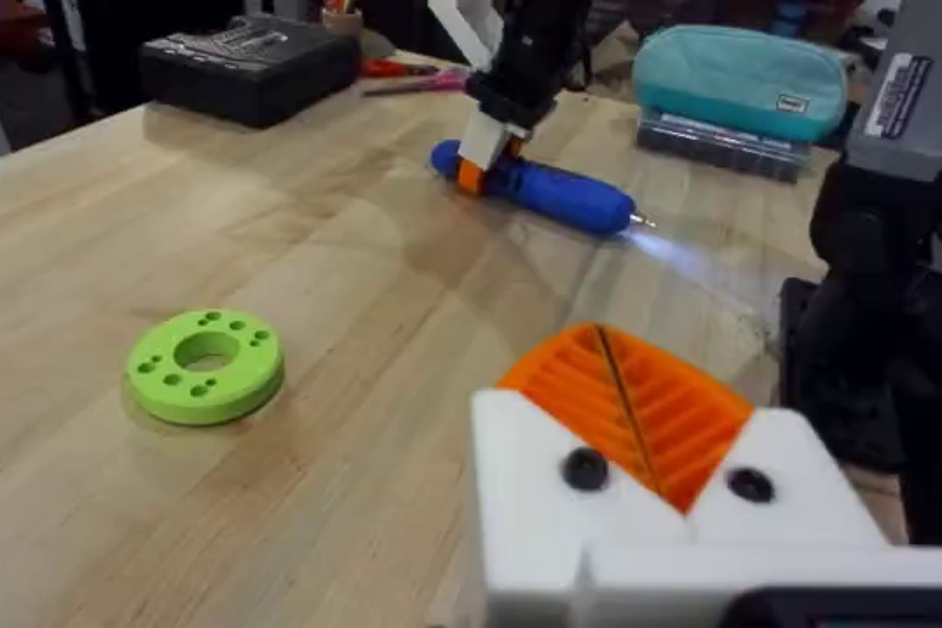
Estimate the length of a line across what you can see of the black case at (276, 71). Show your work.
Real size ≈ 25.8 cm
Edge pixels: (142, 71), (356, 71)
Size in pixels = 356 − 142 = 214 px
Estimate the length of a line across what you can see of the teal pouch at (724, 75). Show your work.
Real size ≈ 24.1 cm
Edge pixels: (637, 56), (845, 102)
Size in pixels = √((845 − 637)² + (102 − 56)²) = 213 px
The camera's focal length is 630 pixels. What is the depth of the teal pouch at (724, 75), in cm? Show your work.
Depth = focal length × real size / size in pixels = 630 × 24.1 / 213 = 71.3 cm
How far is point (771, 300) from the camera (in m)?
0.532
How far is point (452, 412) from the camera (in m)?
0.394
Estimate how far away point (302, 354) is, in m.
0.422
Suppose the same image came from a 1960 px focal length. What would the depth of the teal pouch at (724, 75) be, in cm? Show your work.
Depth = focal length × real size / size in pixels = 1960 × 24.1 / 213 = 221.8 cm
